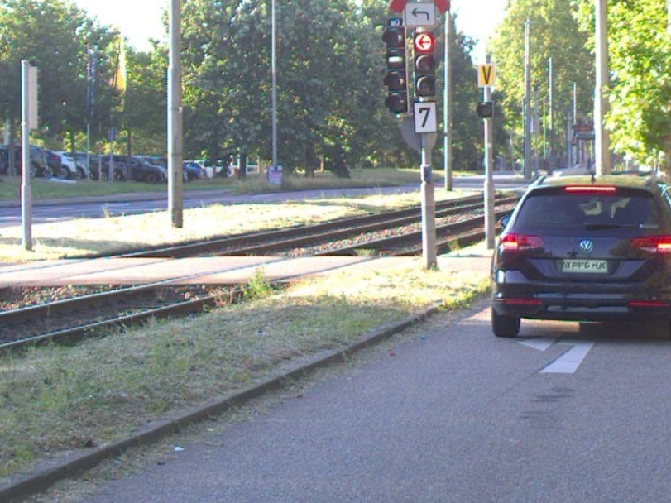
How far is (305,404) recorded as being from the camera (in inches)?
720

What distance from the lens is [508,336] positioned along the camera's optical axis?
25271 millimetres

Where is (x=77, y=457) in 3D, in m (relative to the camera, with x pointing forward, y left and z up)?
(13.86, 1.26, -1.00)

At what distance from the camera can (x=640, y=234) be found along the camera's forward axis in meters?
24.3

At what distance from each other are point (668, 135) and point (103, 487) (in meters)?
47.2

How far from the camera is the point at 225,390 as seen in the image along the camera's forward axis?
17593 mm

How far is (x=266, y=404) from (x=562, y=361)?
16.9 feet

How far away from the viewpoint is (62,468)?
1339cm

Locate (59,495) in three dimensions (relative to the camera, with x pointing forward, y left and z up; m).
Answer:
(12.71, 1.23, -1.09)

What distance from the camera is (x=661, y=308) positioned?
24.3m

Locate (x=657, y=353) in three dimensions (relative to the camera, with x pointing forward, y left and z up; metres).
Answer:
(23.30, -2.64, -0.84)

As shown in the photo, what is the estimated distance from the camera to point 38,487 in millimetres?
12715

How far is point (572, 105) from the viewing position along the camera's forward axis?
47.6 metres

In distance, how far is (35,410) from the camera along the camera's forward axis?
51.3 feet

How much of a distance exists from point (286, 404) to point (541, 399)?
69.0 inches
